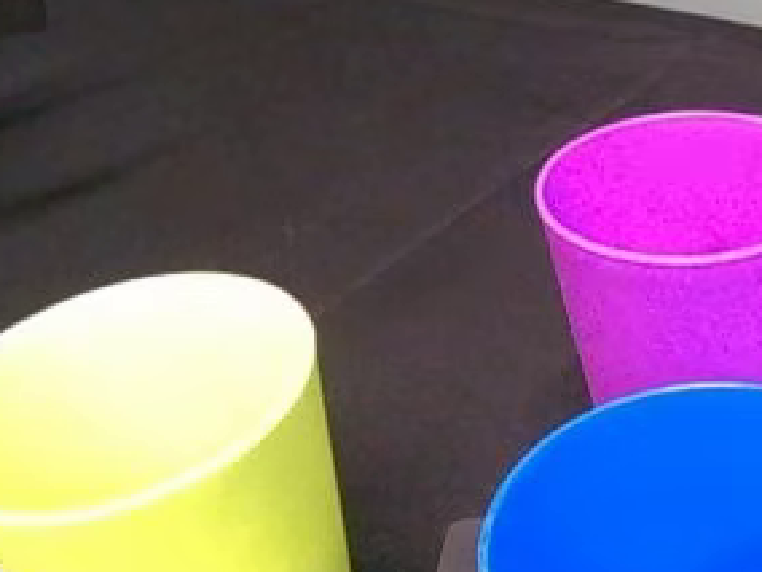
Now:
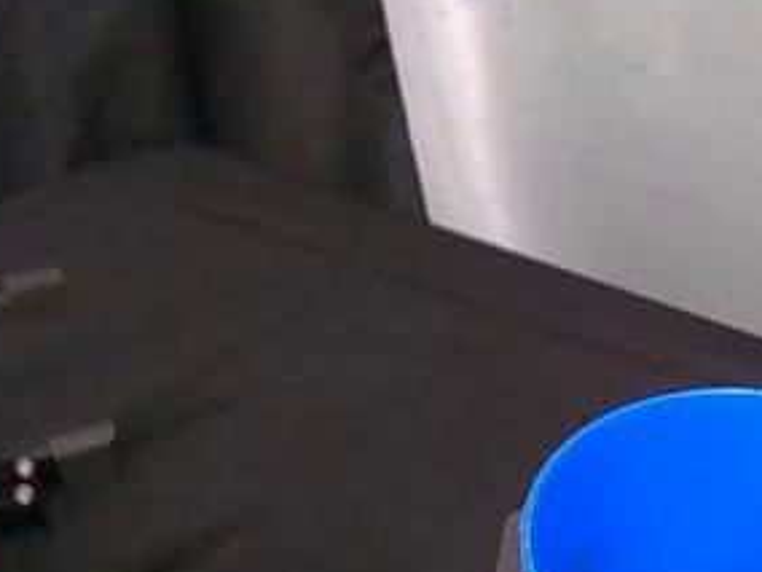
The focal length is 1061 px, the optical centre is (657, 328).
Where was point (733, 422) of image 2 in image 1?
moved
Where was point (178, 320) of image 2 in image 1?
[82, 21]
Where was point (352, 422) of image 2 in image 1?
[271, 79]
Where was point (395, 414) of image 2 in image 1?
[314, 73]
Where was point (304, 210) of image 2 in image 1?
out of view
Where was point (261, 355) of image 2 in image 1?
[172, 41]
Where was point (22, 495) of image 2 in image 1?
out of view
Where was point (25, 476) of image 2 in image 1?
out of view
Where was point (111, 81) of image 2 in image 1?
out of view
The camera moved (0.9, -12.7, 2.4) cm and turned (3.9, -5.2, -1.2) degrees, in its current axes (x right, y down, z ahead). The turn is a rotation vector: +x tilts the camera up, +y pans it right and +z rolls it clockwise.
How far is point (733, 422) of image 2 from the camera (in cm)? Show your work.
In image 1: it moved, so can't triangulate
Estimated depth ≈ 18.1 cm
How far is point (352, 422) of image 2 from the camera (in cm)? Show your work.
In image 1: (271, 79)
Lens distortion: small
With the camera's turn undone = (271, 79) rotated by (-3.9, 5.2, 1.2) degrees = (386, 153)
Parallax in y = 153 − 422 = -269 px
Pixels from centre = 153 − 328 = -175 px
Depth = (focal length × move down − pixels from centre × move ahead) ÷ parallax = (1061 × (-12.7) − (-175) × 2.4) ÷ (-269) = (-13474.7 − (-420)) ÷ (-269) = -13054.7 ÷ (-269) = 48.5 cm
